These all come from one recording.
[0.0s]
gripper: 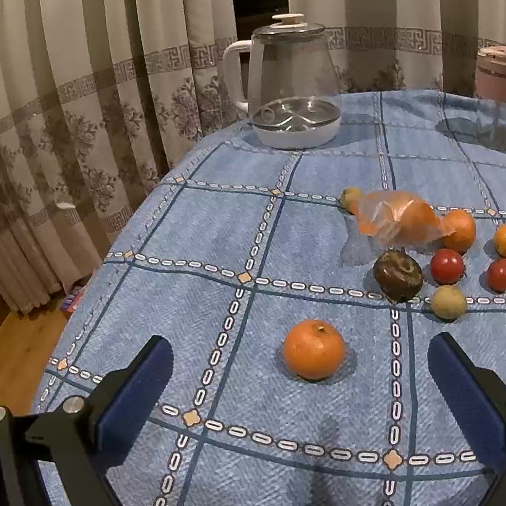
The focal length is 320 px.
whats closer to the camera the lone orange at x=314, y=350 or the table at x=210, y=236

lone orange

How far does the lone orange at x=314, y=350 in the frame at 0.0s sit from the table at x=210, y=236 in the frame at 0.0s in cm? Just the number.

17.3

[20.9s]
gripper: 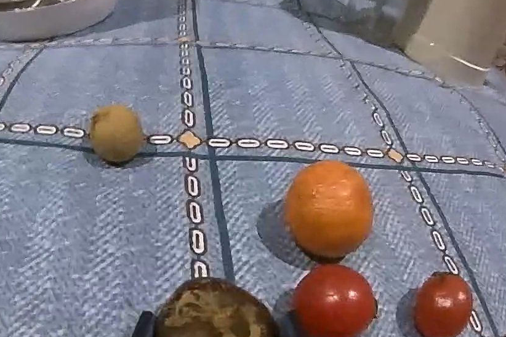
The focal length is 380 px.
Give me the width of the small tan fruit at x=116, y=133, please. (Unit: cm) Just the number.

2.6

